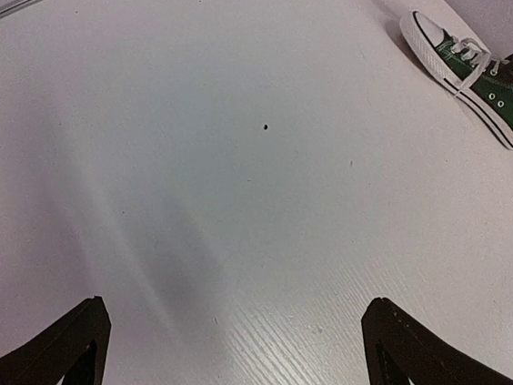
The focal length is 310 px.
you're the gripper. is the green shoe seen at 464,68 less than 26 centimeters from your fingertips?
No.
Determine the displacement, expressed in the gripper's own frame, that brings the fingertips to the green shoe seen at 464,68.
29.6 centimeters to the right / 5.8 centimeters up / 28.3 centimeters forward.
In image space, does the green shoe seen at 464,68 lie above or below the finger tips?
Above.
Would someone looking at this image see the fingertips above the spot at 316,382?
Yes.
